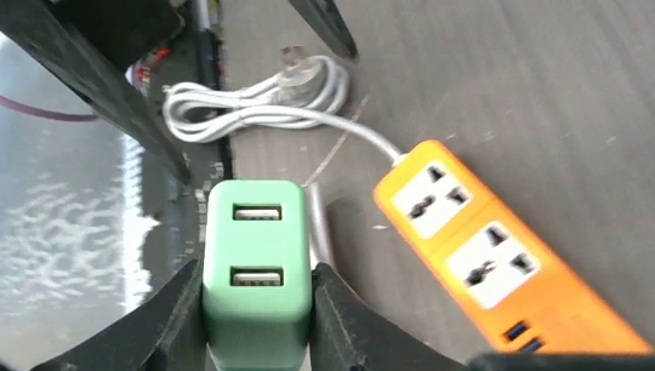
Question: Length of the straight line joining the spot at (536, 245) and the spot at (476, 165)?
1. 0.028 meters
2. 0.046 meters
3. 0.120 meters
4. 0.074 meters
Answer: 4

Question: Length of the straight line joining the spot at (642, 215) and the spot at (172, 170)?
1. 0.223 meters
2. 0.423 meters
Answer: 1

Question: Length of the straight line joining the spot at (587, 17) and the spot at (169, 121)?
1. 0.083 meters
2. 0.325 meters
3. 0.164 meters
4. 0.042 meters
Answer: 2

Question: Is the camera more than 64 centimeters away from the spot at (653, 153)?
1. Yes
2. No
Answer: 2

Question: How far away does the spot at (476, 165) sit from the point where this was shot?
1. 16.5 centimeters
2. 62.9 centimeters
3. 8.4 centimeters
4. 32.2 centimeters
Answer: 4

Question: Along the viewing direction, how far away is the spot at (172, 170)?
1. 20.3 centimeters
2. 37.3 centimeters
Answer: 1

